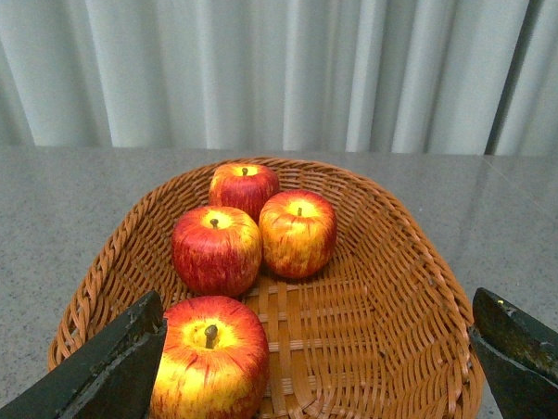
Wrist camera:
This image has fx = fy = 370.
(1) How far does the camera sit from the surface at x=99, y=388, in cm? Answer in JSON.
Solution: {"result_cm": 6.8}
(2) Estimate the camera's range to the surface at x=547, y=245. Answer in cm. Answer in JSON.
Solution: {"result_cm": 39.7}
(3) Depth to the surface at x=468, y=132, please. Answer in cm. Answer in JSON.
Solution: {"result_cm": 62.7}
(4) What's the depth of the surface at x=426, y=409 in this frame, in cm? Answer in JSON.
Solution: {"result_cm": 17.9}
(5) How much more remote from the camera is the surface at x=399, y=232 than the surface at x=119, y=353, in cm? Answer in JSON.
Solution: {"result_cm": 22.5}
